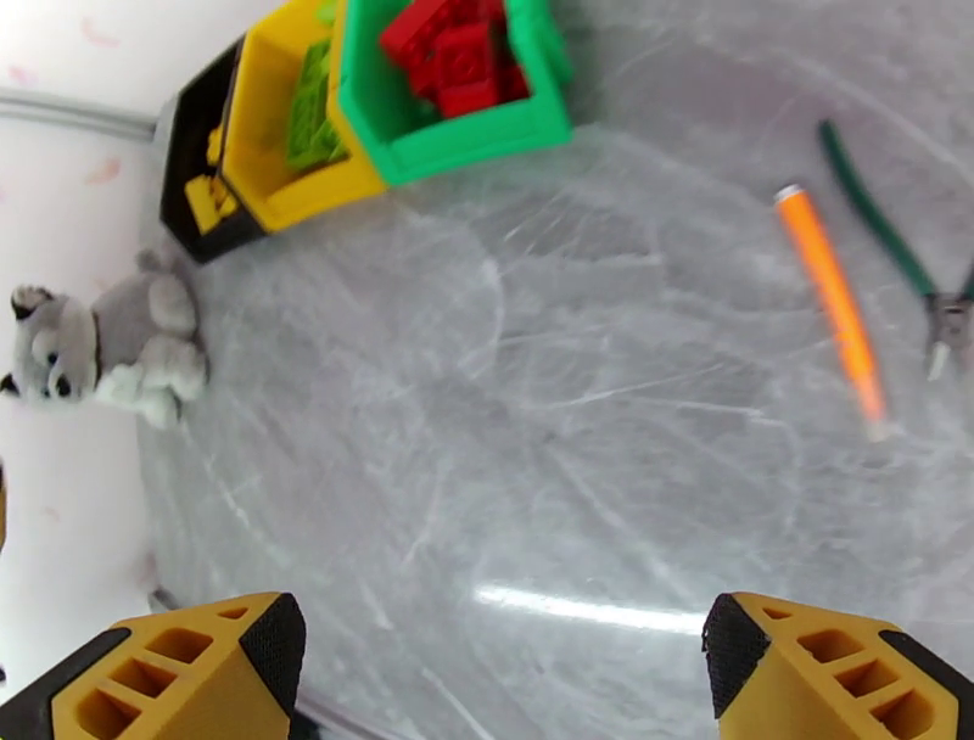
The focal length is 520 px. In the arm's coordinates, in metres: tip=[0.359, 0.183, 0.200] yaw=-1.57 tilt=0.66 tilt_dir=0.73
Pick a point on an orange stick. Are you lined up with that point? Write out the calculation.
Orange stick: at (796, 209)
Spot straight below the gripper: (671, 462)
Offset right in the image ≈ 0.071 m
Offset up in the image ≈ 0.127 m
Image right, in the arm's axes = (cos(yaw), sin(yaw)) = (cos(-1.57), sin(-1.57)) = (0.001, -1.000)
Image up, in the arm's axes = (-sin(yaw), cos(yaw)) = (1.000, 0.001)
Move = offset right * image right + offset up * image up = 0.071 * (0.001, -1.000) + 0.127 * (1.000, 0.001) = (0.127, -0.071) m
Target = tip + move = (0.359, 0.183) + (0.127, -0.071) = (0.486, 0.112) m
Distance to move = sqrt(0.127^2 + (-0.071)^2) = 0.145 m
Lined up (within 0.02 m)? 0.145 >= 0.02, so no
